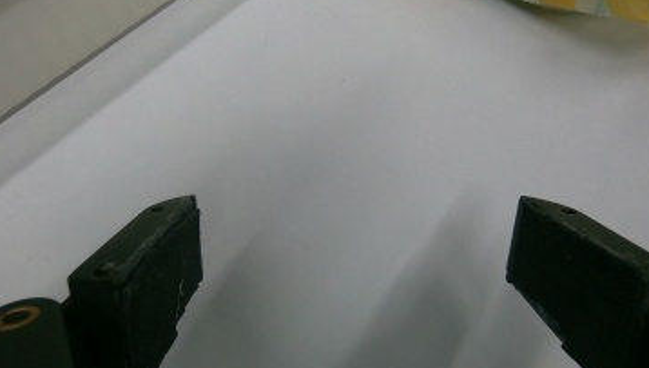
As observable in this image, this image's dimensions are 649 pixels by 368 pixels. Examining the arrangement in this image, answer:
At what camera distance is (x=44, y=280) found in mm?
110

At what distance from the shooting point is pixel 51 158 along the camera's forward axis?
0.415ft

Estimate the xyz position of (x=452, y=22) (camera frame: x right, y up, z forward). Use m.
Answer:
(0.052, 0.066, 0.162)

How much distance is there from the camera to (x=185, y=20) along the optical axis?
15.5 cm

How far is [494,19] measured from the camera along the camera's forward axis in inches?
6.45

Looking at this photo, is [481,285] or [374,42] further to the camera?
[374,42]

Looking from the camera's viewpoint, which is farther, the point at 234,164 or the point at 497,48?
the point at 497,48

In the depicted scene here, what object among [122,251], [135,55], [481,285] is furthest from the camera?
[135,55]

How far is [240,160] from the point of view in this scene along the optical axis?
0.13m

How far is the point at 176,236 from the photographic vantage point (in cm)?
7.4

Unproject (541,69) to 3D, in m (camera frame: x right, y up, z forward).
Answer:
(0.084, 0.044, 0.154)

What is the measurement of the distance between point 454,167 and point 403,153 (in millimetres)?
18

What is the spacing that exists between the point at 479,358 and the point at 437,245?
33 mm

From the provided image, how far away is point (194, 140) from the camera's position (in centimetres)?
13.2

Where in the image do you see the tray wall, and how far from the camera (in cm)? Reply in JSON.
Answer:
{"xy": [9, 57], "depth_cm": 11.9}

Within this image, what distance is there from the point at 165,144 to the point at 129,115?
0.72 inches

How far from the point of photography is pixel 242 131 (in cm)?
13.5

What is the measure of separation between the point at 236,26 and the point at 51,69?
6.7 cm
